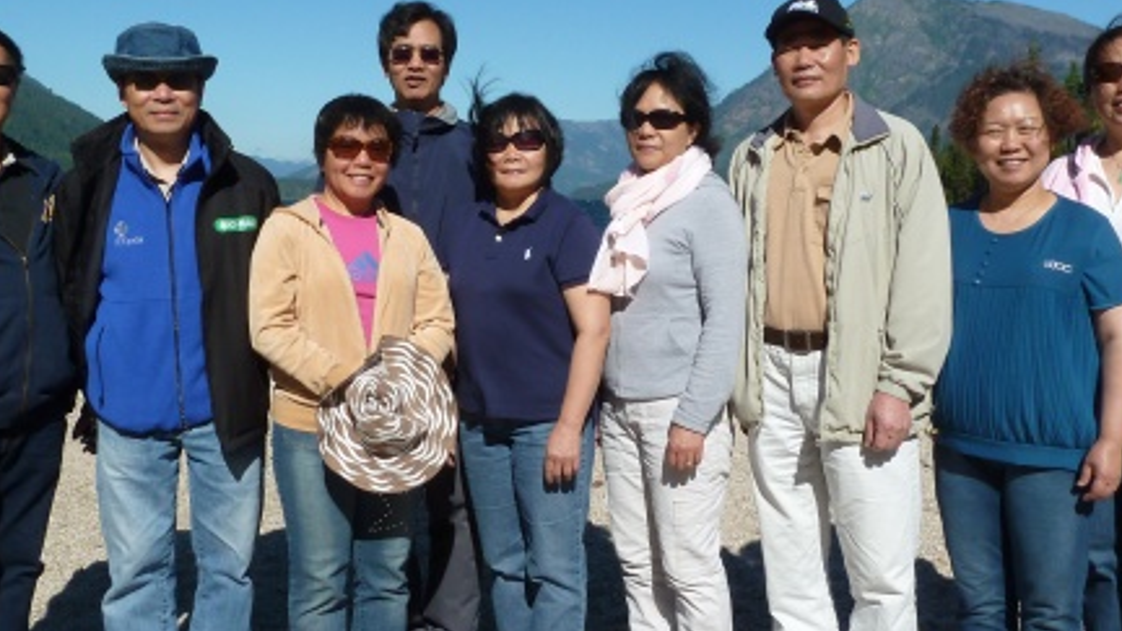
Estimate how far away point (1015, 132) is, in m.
2.561
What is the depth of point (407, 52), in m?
3.096
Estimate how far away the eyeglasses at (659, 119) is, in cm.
281.0
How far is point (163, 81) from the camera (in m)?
2.647
